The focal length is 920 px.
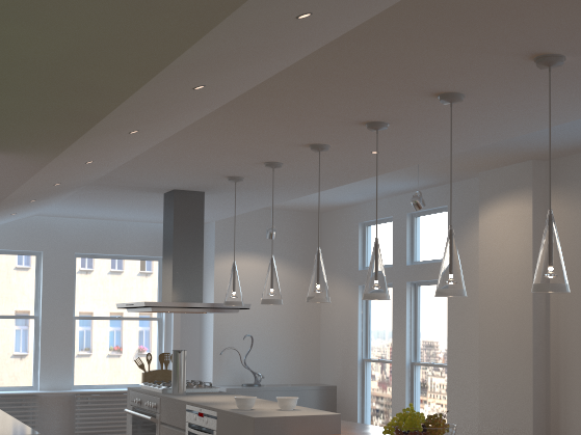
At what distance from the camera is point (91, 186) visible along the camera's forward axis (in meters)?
7.72

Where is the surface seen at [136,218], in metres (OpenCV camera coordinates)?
(-1.64, 0.02, 9.97)

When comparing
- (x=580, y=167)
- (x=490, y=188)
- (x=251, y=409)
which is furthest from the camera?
(x=490, y=188)

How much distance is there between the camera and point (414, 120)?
511 centimetres

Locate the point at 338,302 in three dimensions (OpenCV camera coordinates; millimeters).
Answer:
(534, 952, 10239)

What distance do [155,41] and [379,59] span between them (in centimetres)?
132

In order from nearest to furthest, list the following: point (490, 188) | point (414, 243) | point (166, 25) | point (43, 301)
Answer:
point (166, 25), point (490, 188), point (414, 243), point (43, 301)

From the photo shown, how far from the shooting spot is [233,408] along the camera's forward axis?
6.13 metres

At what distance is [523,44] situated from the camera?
3709mm

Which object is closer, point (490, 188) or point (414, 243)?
point (490, 188)

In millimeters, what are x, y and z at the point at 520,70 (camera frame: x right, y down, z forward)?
(1014, -650, 4076)

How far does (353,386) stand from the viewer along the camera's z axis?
979 centimetres

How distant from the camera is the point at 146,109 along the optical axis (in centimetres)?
413

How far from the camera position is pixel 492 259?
7545 millimetres

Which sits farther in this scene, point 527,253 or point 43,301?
point 43,301

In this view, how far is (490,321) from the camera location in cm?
751

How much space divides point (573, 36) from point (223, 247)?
6928 millimetres

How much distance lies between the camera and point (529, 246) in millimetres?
7123

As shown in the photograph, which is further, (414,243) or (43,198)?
(414,243)

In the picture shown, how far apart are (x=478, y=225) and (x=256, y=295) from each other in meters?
3.19

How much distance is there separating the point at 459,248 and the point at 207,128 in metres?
3.52

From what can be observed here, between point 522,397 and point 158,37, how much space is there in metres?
5.11

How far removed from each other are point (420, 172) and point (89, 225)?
4.04 m
